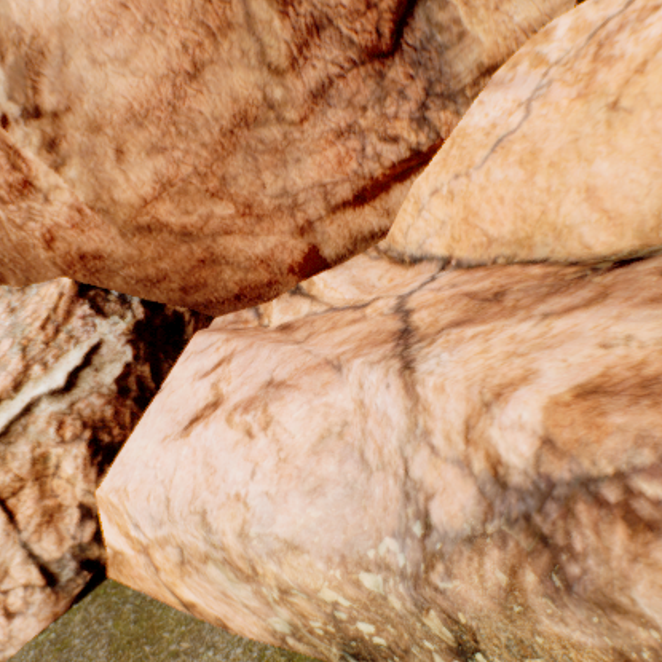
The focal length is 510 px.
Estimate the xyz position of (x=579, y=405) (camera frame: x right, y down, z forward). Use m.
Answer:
(1.30, 0.41, 2.82)

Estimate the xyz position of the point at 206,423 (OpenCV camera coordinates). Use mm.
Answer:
(-1541, 1152, 6064)

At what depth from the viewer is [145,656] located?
5297mm

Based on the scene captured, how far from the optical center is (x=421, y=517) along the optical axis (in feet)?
11.9

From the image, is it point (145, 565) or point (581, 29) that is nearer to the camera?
point (145, 565)

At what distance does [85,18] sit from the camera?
545 centimetres

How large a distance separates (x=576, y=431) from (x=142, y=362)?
6015 millimetres

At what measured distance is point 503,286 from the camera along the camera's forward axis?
205 inches

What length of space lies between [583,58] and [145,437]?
6.66 m

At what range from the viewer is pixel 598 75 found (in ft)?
18.6

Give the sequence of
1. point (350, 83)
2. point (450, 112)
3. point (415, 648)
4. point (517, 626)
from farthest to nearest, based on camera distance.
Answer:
point (450, 112)
point (350, 83)
point (415, 648)
point (517, 626)

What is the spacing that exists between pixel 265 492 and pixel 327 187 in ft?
13.5

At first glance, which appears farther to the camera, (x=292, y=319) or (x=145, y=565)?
(x=292, y=319)

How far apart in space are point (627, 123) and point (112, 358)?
642cm

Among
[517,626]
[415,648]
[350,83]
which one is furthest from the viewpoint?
[350,83]

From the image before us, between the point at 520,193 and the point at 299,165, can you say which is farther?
the point at 299,165

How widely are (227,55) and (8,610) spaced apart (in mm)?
7152

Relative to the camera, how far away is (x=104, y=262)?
277 inches

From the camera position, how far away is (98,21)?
215 inches

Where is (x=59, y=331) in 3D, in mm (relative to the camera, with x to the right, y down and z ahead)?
(-3769, 12, 6770)

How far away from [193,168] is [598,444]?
18.0 ft

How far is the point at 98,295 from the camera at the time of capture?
7259mm

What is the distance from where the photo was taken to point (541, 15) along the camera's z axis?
7.30 meters
